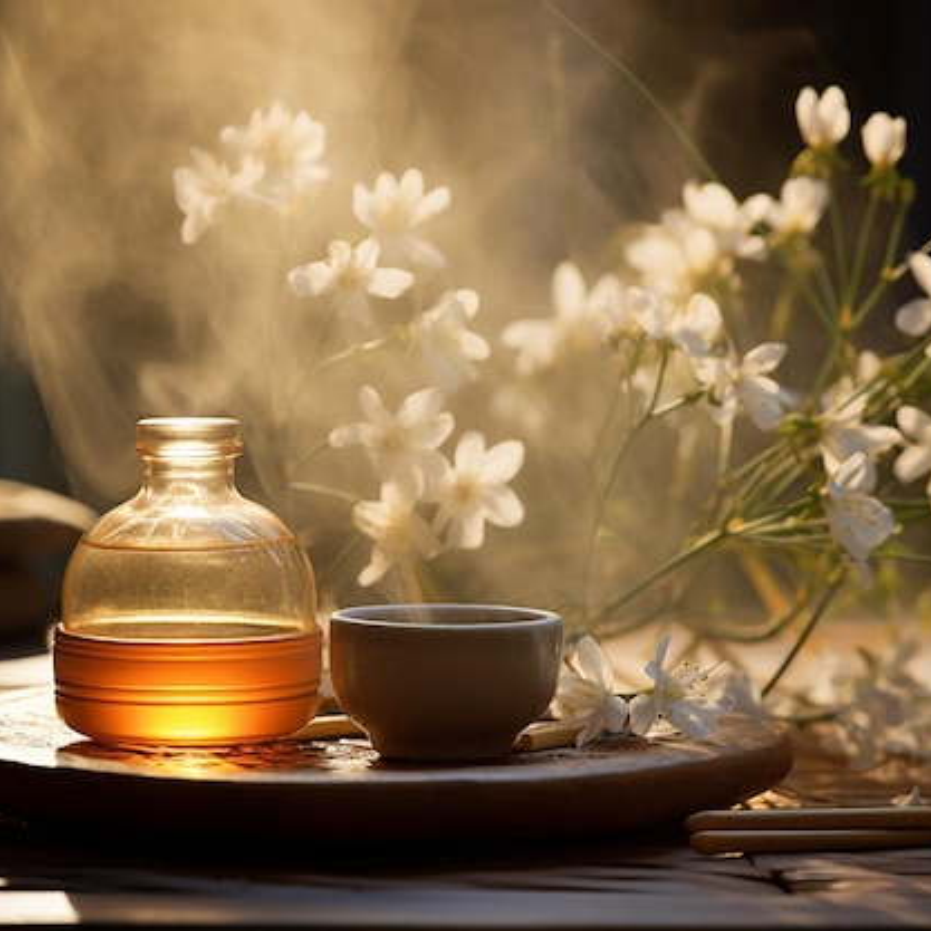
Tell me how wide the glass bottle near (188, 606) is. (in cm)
Approximately 8.0 centimetres.

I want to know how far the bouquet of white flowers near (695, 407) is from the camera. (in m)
Approximately 1.155 metres.

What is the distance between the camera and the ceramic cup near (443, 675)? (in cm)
Approximately 92.1 centimetres.

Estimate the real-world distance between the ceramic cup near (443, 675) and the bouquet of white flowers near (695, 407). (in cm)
Approximately 26.4 centimetres.

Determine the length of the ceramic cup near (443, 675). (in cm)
Approximately 7.1 centimetres.

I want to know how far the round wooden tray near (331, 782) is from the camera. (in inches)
Approximately 34.6 inches.

